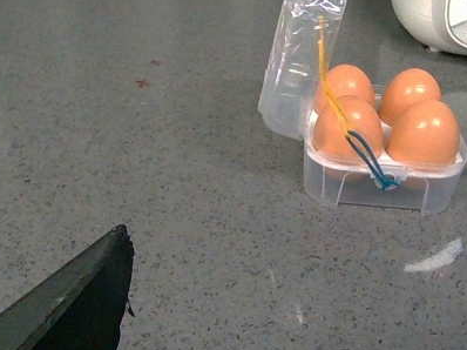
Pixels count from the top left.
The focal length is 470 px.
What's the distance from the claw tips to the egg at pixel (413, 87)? I estimate 8.8 inches.
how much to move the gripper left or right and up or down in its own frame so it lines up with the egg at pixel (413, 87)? Go 3.1 inches right and 2.0 inches down.
